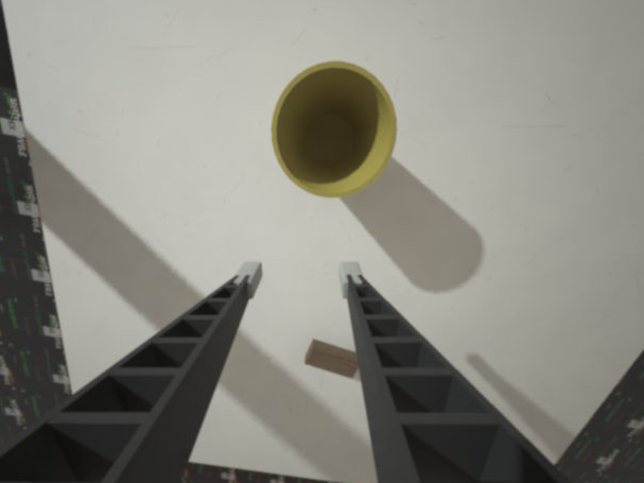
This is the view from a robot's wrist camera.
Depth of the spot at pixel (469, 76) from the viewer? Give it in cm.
22.4 cm
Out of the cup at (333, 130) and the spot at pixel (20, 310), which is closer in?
the cup at (333, 130)
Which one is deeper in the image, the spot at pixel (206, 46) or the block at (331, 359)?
the block at (331, 359)
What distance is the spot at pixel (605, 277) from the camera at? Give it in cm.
28.9 cm
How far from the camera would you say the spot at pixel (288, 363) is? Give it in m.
0.325 m
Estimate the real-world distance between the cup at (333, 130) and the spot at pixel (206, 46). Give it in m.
0.126 m
